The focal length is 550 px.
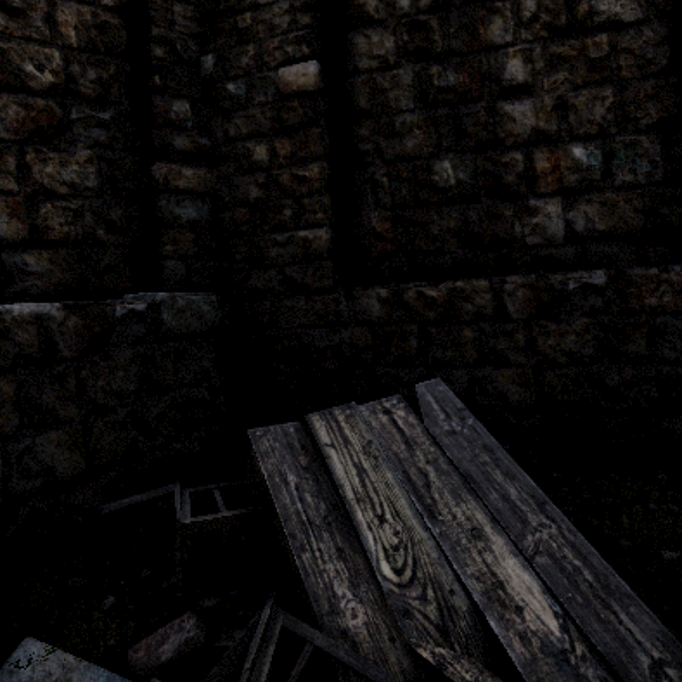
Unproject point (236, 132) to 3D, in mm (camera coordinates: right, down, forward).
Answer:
(-1069, -2200, 5685)

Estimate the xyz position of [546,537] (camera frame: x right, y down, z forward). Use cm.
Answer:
(113, 105, 305)

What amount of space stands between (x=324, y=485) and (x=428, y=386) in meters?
1.09

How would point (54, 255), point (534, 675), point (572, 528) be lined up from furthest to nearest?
point (54, 255) > point (572, 528) > point (534, 675)

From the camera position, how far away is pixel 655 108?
4453mm

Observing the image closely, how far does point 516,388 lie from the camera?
496 cm

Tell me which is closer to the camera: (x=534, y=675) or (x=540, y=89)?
(x=534, y=675)

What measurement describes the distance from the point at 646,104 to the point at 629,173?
2.02 feet

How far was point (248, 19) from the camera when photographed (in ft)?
18.0

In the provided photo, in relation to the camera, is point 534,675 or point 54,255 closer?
point 534,675

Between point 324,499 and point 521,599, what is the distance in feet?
3.94

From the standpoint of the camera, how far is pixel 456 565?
295cm

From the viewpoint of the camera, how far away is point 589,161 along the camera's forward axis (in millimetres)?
4706

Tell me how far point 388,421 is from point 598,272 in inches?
92.5

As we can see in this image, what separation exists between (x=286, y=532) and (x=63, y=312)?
2.11m

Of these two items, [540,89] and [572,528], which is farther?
[540,89]

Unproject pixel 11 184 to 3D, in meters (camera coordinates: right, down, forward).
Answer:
(-2.95, -1.45, 5.13)

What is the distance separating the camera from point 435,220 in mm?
5300

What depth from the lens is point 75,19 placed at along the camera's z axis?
17.3ft

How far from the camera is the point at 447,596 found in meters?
2.83

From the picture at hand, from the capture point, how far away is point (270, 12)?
5388 mm

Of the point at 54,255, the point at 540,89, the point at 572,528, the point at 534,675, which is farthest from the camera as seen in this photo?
the point at 54,255

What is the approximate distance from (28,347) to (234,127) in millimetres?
3163
